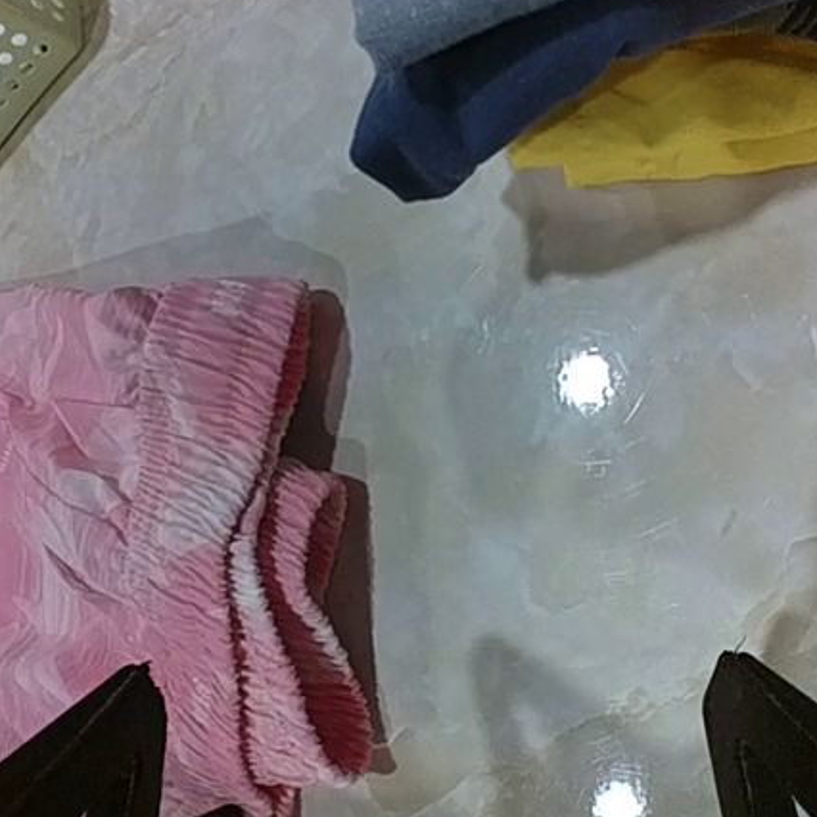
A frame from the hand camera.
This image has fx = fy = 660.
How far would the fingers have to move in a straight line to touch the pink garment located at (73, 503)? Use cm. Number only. 20.8
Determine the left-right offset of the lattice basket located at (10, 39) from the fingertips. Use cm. left 22.5
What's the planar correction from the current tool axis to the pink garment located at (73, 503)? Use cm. left 14.7, down 6.3
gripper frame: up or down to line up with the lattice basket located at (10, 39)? up
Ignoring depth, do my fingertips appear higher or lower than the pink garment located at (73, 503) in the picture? lower
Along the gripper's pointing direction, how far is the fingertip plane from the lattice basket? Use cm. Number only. 26.0
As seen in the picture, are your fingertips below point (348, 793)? no
